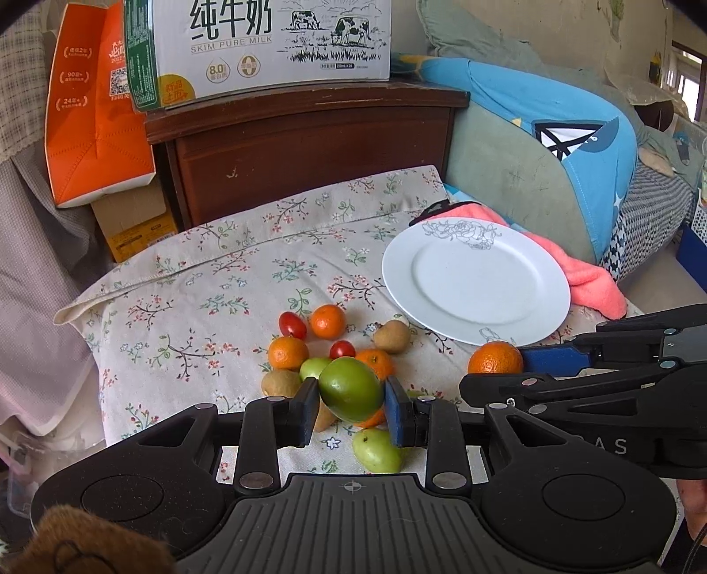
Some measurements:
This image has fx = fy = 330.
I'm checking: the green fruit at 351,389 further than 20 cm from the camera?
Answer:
no
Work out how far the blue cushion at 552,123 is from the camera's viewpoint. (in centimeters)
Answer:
34.6
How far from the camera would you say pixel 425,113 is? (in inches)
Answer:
17.8
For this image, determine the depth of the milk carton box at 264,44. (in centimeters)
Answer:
31.5
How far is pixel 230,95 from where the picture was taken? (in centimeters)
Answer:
33.6
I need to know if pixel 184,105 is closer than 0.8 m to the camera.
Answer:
yes
